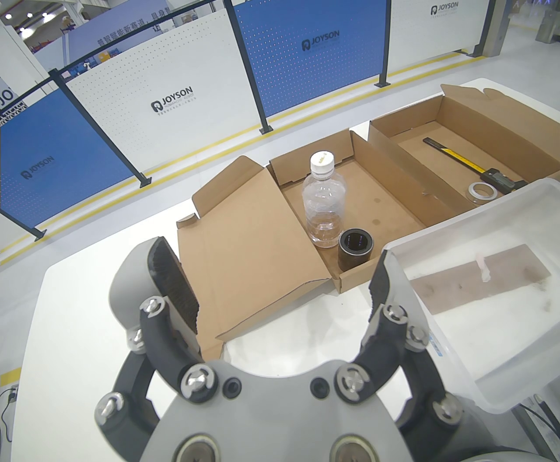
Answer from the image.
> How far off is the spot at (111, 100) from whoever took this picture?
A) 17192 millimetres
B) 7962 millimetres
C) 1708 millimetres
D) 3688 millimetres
C)
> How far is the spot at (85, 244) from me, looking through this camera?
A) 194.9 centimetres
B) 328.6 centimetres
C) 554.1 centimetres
A)
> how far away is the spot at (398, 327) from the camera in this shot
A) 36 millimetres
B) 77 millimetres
B)
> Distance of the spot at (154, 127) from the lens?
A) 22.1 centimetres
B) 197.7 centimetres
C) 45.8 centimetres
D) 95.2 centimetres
B)
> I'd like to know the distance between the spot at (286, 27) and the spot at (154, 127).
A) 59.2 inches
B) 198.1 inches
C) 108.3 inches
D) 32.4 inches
A)
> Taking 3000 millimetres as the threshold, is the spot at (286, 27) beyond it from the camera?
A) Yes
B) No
B)
